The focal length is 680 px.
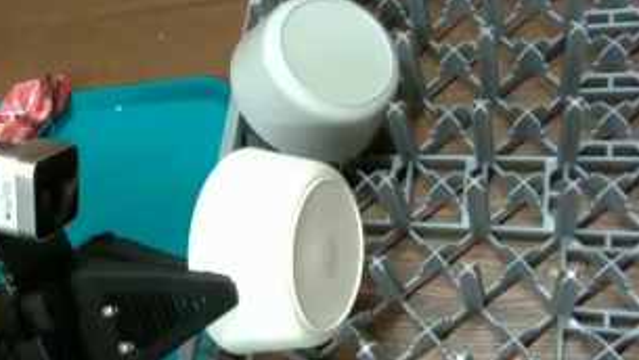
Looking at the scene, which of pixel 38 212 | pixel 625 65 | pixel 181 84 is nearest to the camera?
pixel 38 212

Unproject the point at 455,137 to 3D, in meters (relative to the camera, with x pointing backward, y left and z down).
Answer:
(-0.513, -0.096, -0.030)

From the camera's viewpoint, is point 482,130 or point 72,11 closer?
point 482,130

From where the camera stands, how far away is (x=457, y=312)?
1.492 ft

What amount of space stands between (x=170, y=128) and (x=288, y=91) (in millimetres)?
194

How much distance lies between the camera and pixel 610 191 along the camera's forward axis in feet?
1.510

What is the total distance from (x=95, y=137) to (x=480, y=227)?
0.352 metres

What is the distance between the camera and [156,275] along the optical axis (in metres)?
0.339

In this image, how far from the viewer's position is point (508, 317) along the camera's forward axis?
1.499ft

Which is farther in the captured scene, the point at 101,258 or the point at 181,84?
the point at 181,84

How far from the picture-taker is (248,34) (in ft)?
1.564

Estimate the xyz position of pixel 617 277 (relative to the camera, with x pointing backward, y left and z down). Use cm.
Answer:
(-44.5, -18.3, 6.2)

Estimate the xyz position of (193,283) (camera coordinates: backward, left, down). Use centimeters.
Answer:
(-34.2, 6.5, 5.3)

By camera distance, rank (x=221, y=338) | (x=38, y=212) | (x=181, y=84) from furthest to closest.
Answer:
(x=181, y=84) → (x=221, y=338) → (x=38, y=212)

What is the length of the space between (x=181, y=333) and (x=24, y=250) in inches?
3.68

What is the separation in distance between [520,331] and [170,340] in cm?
23.0

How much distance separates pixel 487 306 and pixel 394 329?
0.062m

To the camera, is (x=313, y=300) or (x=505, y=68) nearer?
(x=313, y=300)

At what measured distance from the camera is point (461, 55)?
0.527m

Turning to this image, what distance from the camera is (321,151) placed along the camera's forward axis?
0.463 m

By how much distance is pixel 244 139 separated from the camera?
474mm

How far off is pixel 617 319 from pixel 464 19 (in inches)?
9.86

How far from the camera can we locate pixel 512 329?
0.453 meters
